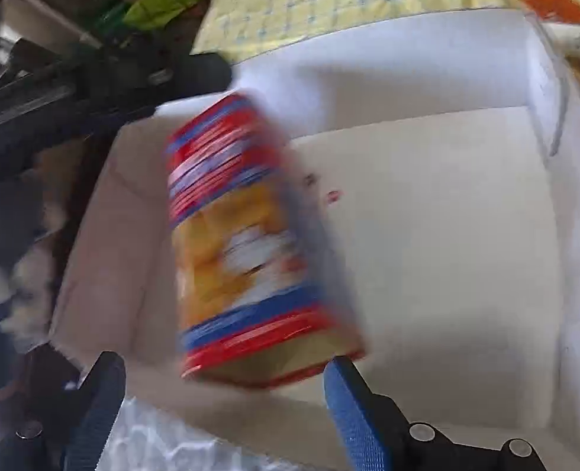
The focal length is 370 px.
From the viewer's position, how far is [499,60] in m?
0.163

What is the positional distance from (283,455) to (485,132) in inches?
7.97

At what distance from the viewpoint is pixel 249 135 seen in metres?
0.188

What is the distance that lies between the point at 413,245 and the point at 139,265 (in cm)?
21.0

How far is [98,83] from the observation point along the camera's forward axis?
0.332ft

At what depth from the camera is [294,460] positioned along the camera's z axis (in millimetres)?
109

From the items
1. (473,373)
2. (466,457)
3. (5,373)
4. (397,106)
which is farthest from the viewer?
(397,106)

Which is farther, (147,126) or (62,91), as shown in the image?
(147,126)

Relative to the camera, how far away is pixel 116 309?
25.3 centimetres

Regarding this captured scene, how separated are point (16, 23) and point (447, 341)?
5.695 feet

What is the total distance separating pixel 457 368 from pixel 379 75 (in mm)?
168

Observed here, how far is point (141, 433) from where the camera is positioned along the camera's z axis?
232 mm

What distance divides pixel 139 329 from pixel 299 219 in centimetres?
18.5

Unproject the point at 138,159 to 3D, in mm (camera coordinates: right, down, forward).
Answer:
(-123, -65, 278)

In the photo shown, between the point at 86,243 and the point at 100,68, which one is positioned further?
the point at 86,243

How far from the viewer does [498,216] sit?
0.176 meters

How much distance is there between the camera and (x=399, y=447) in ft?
0.228

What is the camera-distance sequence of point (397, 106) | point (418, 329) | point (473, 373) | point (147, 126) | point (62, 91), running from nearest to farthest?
point (62, 91) < point (473, 373) < point (418, 329) < point (397, 106) < point (147, 126)

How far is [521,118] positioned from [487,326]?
12.6 cm

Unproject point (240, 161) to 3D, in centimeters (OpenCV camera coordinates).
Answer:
(-2.4, -3.7, 17.9)

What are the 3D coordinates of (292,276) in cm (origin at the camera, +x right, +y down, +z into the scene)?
(0.1, 1.6, 13.8)

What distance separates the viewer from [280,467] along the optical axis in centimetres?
17.9

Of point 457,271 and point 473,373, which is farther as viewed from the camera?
point 457,271
